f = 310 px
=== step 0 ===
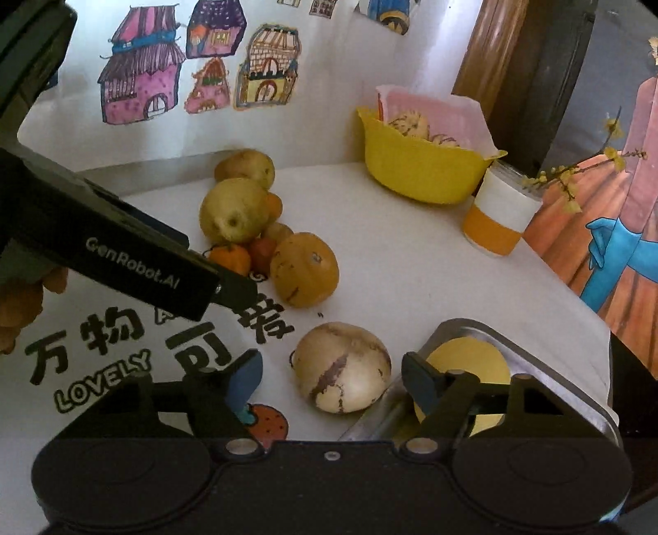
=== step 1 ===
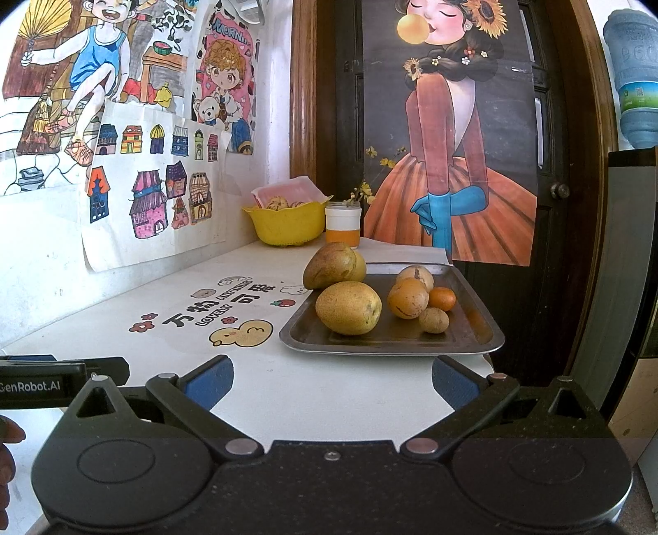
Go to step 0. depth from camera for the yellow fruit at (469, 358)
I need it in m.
0.138 meters.
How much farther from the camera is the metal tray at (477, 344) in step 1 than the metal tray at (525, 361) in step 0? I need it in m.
0.037 meters.
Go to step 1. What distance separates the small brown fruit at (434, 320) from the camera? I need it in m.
0.280 meters.
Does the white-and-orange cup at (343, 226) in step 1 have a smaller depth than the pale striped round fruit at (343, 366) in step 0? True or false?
False.
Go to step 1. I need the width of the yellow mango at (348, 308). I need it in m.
0.064 meters.
